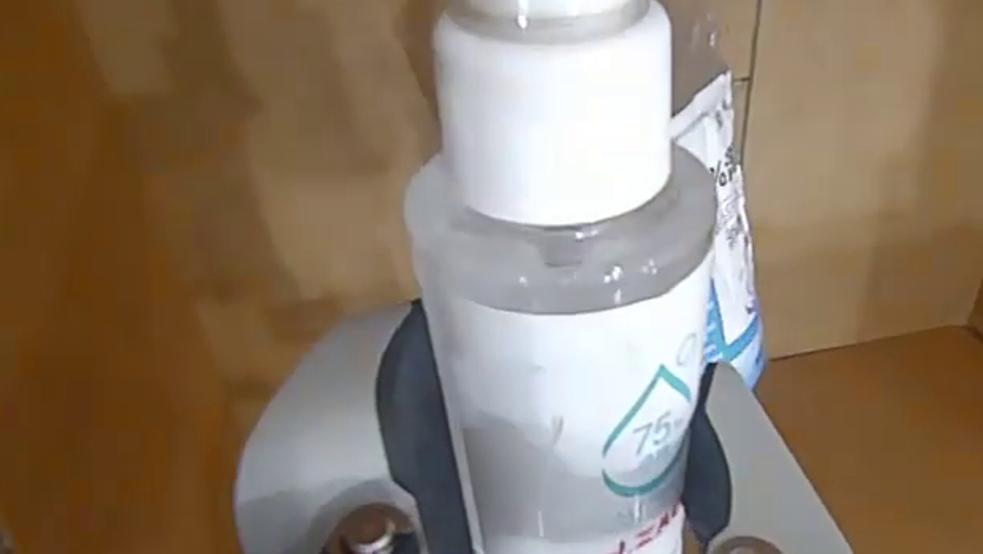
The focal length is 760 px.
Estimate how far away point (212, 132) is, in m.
0.198
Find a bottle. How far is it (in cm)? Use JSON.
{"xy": [562, 228], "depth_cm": 9.4}
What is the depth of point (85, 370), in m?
0.144
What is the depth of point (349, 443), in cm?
10.4
